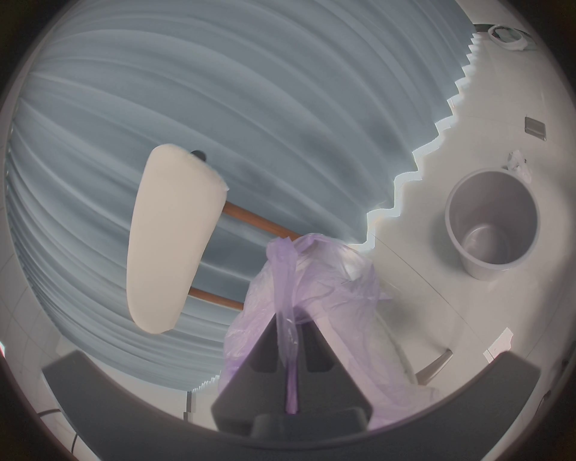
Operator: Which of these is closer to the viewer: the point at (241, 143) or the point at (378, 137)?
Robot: point at (241, 143)
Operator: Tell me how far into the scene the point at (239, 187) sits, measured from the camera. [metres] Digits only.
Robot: 0.477
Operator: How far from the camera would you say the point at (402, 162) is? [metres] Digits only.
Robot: 0.511
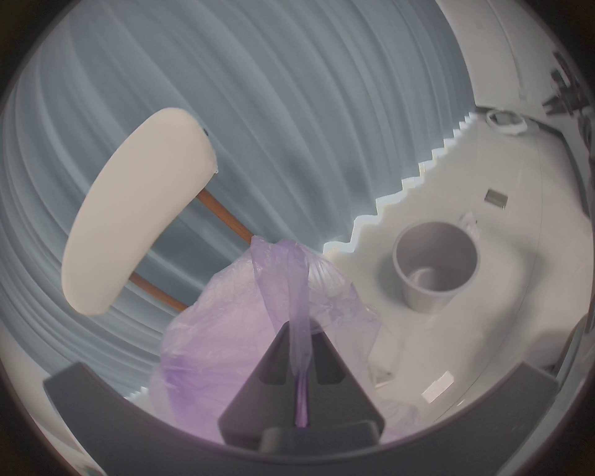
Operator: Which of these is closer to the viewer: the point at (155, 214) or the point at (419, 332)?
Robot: point at (155, 214)
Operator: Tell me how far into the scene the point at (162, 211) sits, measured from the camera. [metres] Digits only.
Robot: 0.229
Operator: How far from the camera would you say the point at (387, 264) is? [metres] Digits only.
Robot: 0.598
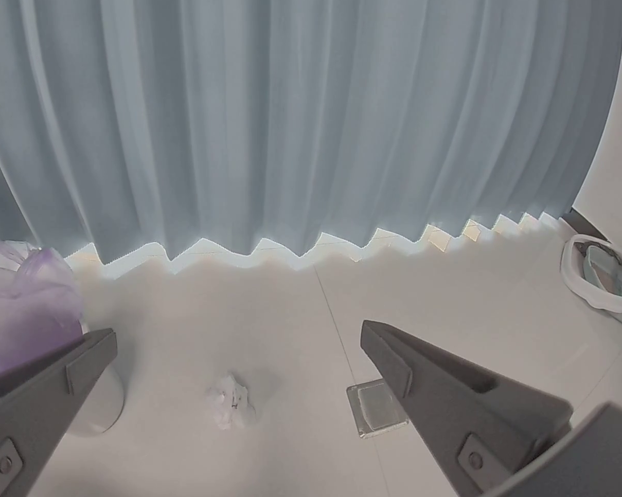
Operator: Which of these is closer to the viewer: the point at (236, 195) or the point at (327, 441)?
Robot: point at (327, 441)
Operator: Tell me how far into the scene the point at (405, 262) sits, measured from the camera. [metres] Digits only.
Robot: 0.836
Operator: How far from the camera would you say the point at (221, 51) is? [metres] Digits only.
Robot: 0.401
